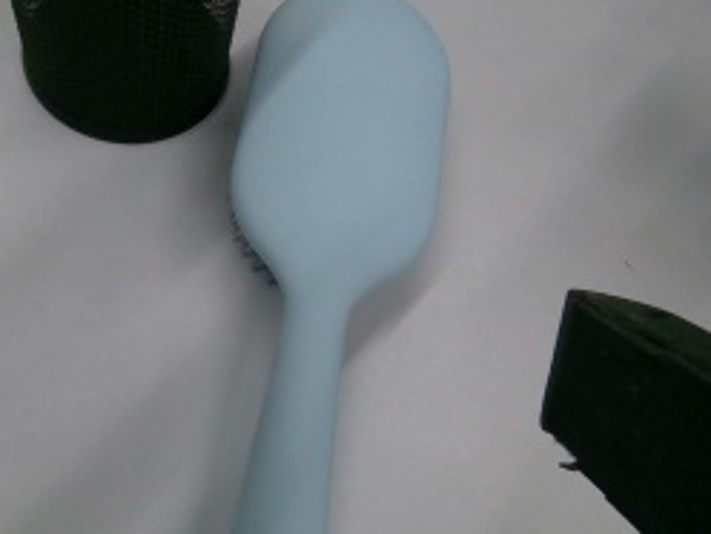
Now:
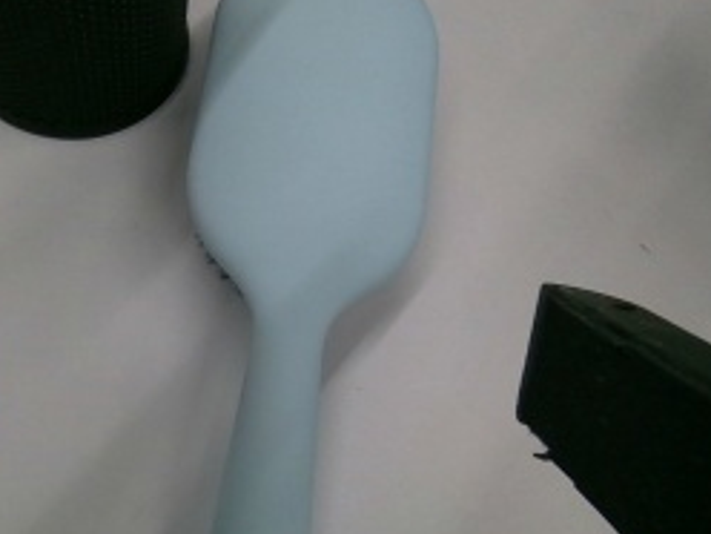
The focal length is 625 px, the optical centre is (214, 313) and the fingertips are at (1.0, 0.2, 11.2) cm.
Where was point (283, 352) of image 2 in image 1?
[311, 328]
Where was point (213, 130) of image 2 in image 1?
[256, 134]
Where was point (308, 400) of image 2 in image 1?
[331, 375]
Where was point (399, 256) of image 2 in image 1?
[414, 252]
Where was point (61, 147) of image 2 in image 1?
[115, 151]
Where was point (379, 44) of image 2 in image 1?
[402, 70]
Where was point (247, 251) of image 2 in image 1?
[283, 240]
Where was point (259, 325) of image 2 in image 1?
[290, 305]
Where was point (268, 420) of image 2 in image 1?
[296, 388]
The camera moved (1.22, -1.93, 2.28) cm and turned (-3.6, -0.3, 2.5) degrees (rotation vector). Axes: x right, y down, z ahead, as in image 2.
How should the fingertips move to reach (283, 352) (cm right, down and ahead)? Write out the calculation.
Match in image 1: (311, 328)
Lens distortion: small
With the camera's turn undone = (311, 328) rotated by (3.6, 0.3, -2.5) degrees = (314, 284)
Shift in y = 284 - 352 = -68 px
Pixels from centre = 284 - 313 = -29 px
Depth = (focal length × move down - pixels from centre × move ahead) / shift = (625 × (-1.93) - (-29) × 2.28) / (-68) = (-1206.25 - (-66.12)) / (-68) = -1140.13 / (-68) = 16.8 cm
Right of the camera = (x - centre x) × depth / focal length = (283 - 214) × 16.8 / 625 = 1.9 cm
Down from the camera = (y - centre y) × depth / focal length = (352 - 313) × 16.8 / 625 = 1.0 cm
From the fingertips = (right, down, depth) - fingertips = (1.9, 1.0, 16.8) - (1.0, 0.2, 11.2) = (0.9, 0.8, 5.6) cm
Would closing now pinch that exact spot? no
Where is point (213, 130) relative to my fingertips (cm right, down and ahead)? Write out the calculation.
Match in image 1: (256, 134)
Lens distortion: small
With the camera's turn undone = (256, 134) rotated by (3.6, 0.3, -2.5) degrees = (251, 89)
Shift in y = 89 - 130 = -41 px
Pixels from centre = 89 - 313 = -224 px
Depth = (focal length × move down - pixels from centre × move ahead) / shift = (625 × (-1.93) - (-224) × 2.28) / (-41) = (-1206.25 - (-510.72)) / (-41) = -695.53 / (-41) = 17.0 cm
Right of the camera = (x - centre x) × depth / focal length = (213 - 214) × 17.0 / 625 = 0.0 cm
Down from the camera = (y - centre y) × depth / focal length = (130 - 313) × 17.0 / 625 = -5.0 cm
From the fingertips = (right, down, depth) - fingertips = (0.0, -5.0, 17.0) - (1.0, 0.2, 11.2) = (-1.0, -5.2, 5.8) cm
Would closing now pinch that exact spot? no
